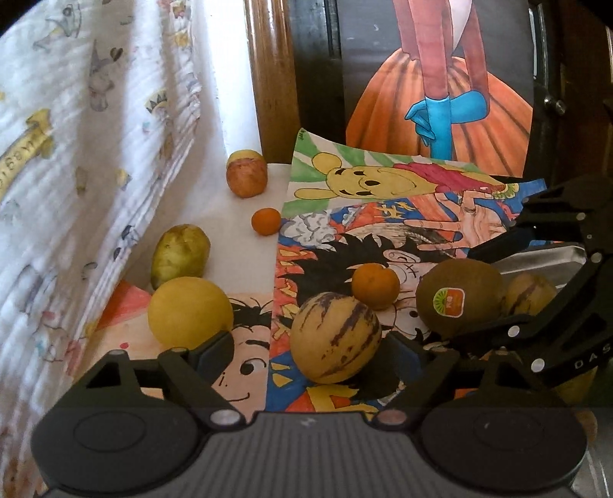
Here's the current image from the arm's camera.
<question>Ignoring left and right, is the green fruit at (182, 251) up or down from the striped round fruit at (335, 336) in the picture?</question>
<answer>Up.</answer>
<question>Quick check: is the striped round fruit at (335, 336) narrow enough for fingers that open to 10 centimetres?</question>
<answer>Yes.</answer>
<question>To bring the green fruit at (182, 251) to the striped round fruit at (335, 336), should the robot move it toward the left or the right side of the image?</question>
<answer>Right.</answer>
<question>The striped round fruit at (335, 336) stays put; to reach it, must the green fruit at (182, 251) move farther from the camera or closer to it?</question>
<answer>Closer.</answer>
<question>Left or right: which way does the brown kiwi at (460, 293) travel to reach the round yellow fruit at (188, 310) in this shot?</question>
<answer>Left.</answer>
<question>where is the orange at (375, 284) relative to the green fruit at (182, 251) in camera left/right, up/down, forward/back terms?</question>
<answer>15.6 centimetres right, 2.5 centimetres down, 2.9 centimetres back.</answer>
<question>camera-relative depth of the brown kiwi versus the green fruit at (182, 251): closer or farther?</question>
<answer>Closer.</answer>
